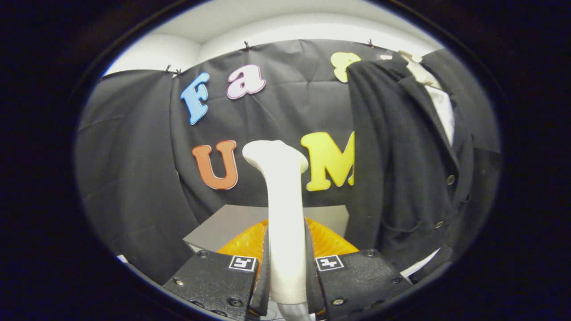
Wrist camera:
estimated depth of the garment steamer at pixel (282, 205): 0.116 meters
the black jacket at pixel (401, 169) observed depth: 0.176 meters
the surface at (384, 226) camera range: 0.193 meters
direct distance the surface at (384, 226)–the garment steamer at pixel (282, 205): 0.216 meters
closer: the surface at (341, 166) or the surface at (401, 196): the surface at (401, 196)
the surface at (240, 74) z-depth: 0.585 meters
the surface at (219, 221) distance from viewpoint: 0.430 meters
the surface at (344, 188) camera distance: 0.647 meters
